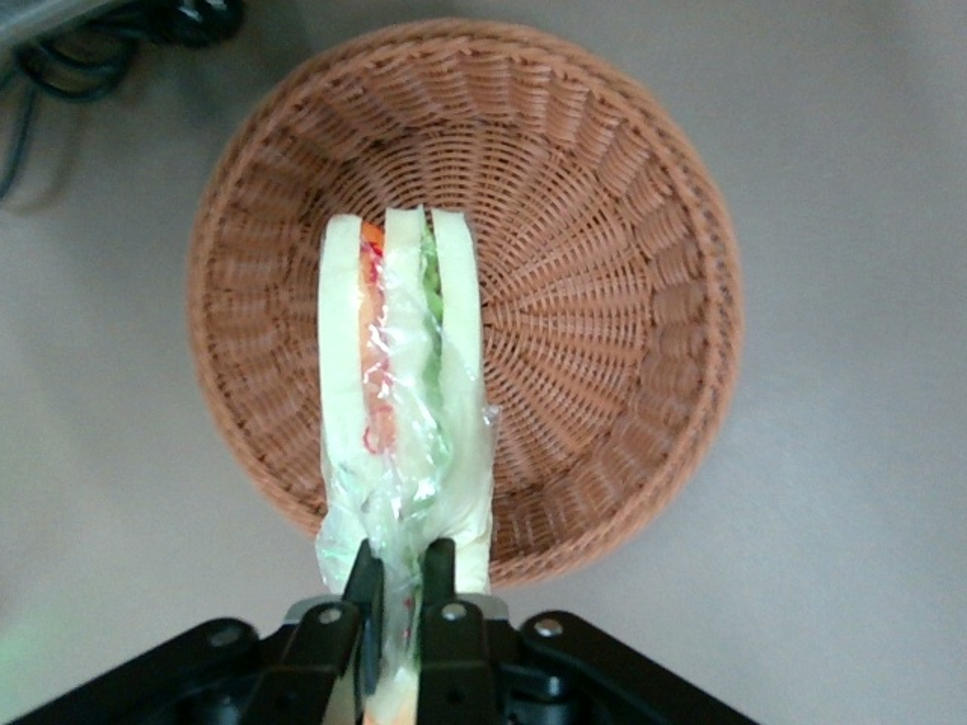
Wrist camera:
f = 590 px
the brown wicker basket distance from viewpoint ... 32.1 centimetres
